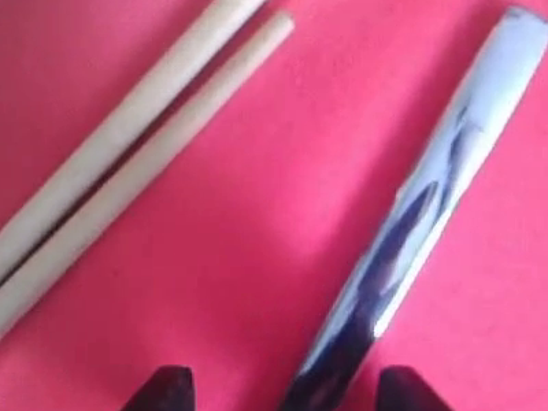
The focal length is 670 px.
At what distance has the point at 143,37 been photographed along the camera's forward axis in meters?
0.135

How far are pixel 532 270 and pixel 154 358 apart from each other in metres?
0.075

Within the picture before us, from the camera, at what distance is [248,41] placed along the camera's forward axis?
133 mm

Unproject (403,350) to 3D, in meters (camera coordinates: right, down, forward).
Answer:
(0.025, 0.028, 0.129)

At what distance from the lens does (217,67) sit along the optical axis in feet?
0.441

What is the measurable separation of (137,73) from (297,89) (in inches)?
1.26

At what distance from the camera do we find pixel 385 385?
0.353 ft

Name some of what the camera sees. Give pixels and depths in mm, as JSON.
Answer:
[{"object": "knife", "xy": [387, 256], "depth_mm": 128}]

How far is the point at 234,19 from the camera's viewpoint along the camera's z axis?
0.132 meters

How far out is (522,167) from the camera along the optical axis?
12.6cm

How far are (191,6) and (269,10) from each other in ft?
0.051

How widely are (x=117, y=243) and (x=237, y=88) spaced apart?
3.9cm

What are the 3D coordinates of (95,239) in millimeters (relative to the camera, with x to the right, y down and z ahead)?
(-36, 7, 136)

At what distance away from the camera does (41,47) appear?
13.8 cm

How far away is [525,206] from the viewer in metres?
0.126
